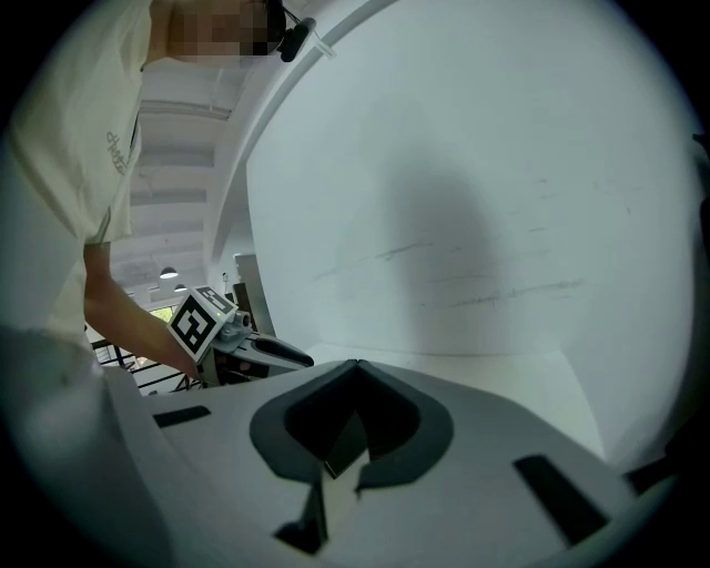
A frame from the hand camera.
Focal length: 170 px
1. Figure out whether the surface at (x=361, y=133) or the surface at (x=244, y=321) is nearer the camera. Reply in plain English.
The surface at (x=244, y=321) is the nearer one.
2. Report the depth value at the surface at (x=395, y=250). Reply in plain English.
Approximately 0.418 metres.
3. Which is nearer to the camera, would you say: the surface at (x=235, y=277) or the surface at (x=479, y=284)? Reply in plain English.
I'd say the surface at (x=479, y=284).
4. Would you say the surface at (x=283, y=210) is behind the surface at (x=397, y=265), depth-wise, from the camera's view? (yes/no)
Yes.
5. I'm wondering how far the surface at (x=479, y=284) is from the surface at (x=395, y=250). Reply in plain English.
I get 0.212 metres.
